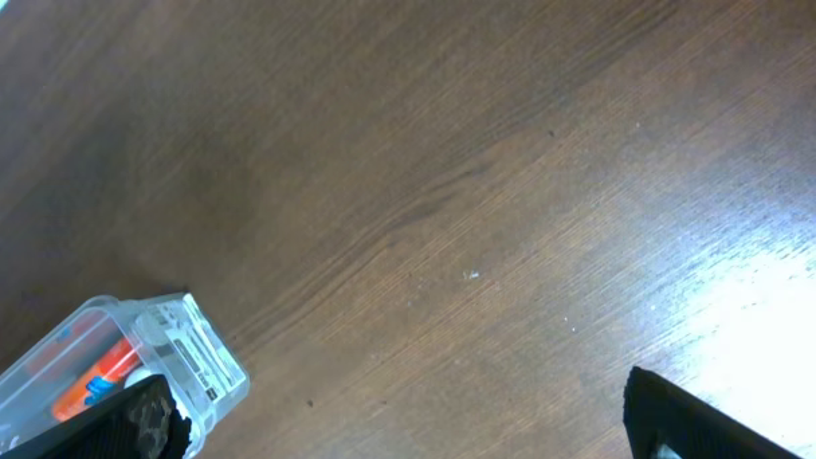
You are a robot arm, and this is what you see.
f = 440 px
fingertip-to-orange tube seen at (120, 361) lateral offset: 232mm left
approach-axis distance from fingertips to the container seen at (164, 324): 214mm
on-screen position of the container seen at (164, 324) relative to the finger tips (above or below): above
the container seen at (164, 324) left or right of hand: left
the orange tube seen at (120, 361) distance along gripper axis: 227mm
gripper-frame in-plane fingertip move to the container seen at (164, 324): 176mm left; 134mm down
